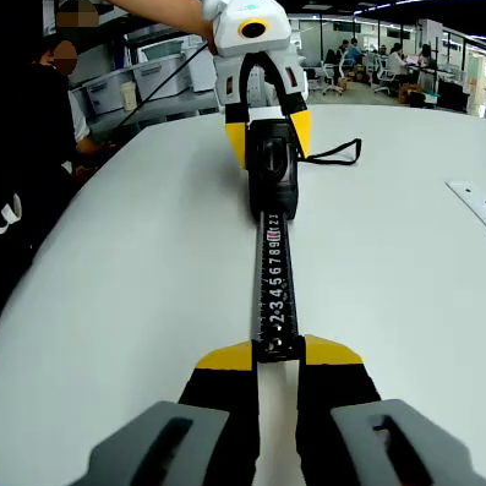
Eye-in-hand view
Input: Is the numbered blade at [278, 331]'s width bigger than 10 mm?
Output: Yes
